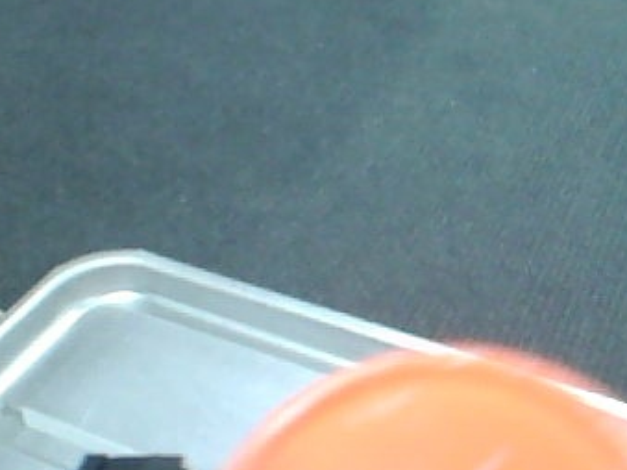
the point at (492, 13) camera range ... 34 cm
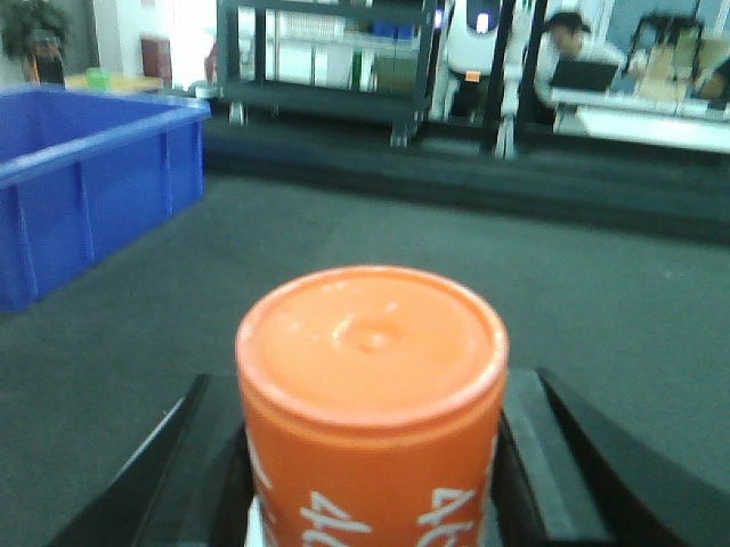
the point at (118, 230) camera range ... 80 cm
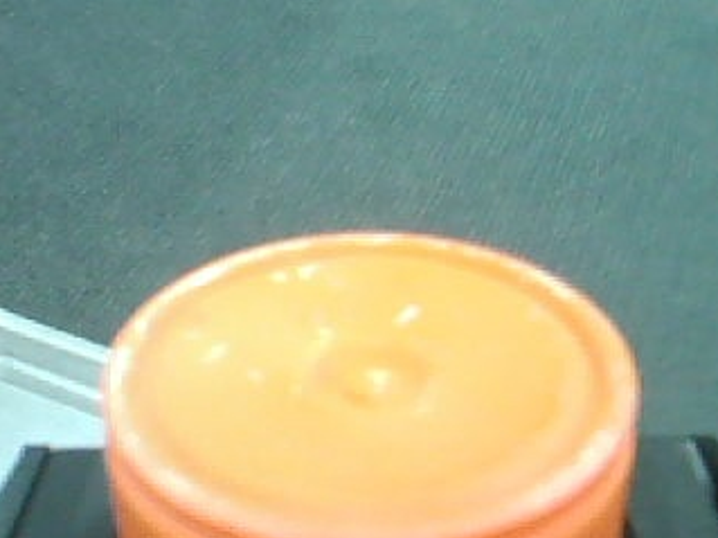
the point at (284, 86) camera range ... 33 cm
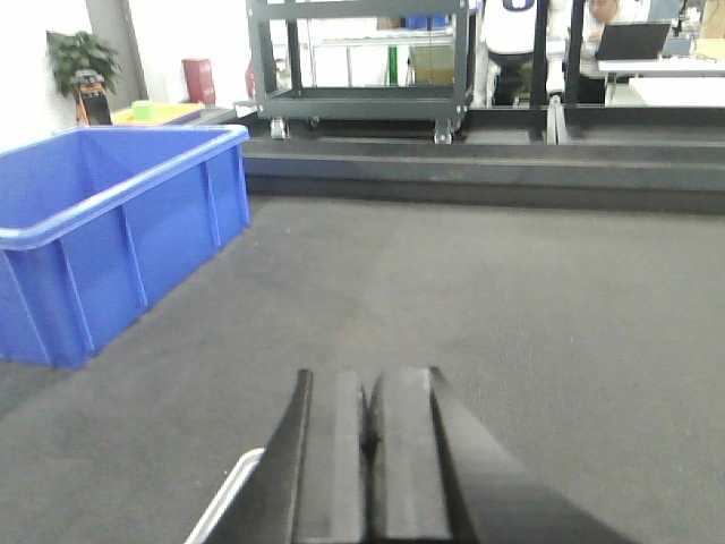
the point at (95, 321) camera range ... 64 cm
